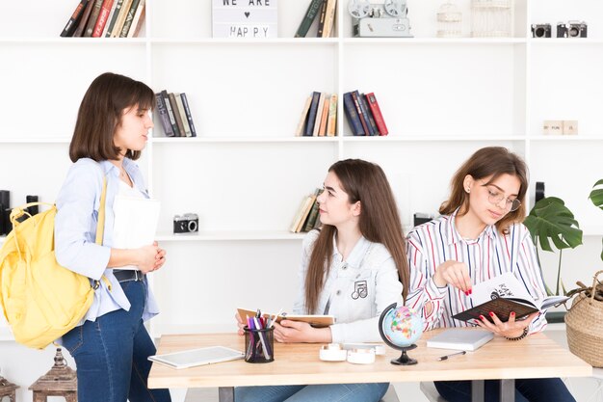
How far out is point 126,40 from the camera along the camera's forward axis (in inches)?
160

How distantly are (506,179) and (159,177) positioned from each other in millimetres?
2059

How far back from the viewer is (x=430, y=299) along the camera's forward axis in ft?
8.95

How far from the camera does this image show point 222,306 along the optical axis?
14.5ft

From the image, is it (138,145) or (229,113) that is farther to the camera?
(229,113)

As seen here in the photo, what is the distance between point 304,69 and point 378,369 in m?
2.46

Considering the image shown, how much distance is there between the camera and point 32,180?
4.32m

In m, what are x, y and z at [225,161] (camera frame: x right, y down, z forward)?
(-0.39, -0.20, 4.37)

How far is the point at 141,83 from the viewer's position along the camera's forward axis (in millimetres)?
2578

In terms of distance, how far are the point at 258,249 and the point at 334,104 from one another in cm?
85

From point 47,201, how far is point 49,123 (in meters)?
0.39

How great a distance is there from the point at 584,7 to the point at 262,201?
1956 mm

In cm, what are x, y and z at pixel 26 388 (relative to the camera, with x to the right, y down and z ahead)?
(-143, 97, 441)

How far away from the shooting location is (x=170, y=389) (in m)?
4.38

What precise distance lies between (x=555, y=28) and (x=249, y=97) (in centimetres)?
162

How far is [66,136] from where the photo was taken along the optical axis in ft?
13.8

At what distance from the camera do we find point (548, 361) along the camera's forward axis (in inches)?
88.3

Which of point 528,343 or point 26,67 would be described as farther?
point 26,67

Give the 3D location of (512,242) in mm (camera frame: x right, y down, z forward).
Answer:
(723, 142, 2898)

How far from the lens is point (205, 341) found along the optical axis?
8.14ft

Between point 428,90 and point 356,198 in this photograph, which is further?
point 428,90
